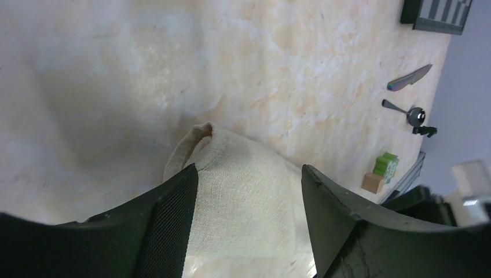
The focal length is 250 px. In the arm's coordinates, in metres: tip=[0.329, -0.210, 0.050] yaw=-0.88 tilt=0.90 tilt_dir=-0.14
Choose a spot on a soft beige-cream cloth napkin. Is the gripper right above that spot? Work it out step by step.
Soft beige-cream cloth napkin: at (249, 221)
Where the gripper would land: (227, 160)
Offset right in the image ≈ 0.023 m
Offset up in the image ≈ -0.060 m
Image right, in the arm's axes = (cos(yaw), sin(yaw)) = (cos(-0.88), sin(-0.88)) = (0.637, -0.771)
Image up, in the arm's axes = (-sin(yaw), cos(yaw)) = (0.771, 0.637)
Move = offset right × image right + offset up × image up = 0.023 × (0.637, -0.771) + (-0.060) × (0.771, 0.637) = (-0.032, -0.056) m
New position = tip + move = (0.329, -0.210) + (-0.032, -0.056) = (0.297, -0.266) m
Distance to move = √((-0.032)² + (-0.056)²) = 0.064 m
Lined up (within 0.02 m)? 0.064 ≥ 0.02, so no
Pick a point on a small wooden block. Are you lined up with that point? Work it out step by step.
Small wooden block: at (374, 180)
Where the gripper would land: (227, 160)
Offset right in the image ≈ 0.301 m
Offset up in the image ≈ -0.124 m
Image right, in the arm's axes = (cos(yaw), sin(yaw)) = (cos(-0.88), sin(-0.88)) = (0.637, -0.771)
Image up, in the arm's axes = (-sin(yaw), cos(yaw)) = (0.771, 0.637)
Move = offset right × image right + offset up × image up = 0.301 × (0.637, -0.771) + (-0.124) × (0.771, 0.637) = (0.096, -0.311) m
New position = tip + move = (0.329, -0.210) + (0.096, -0.311) = (0.425, -0.521) m
Distance to move = √(0.096² + (-0.311)²) = 0.325 m
Lined up (within 0.02 m)? 0.325 ≥ 0.02, so no
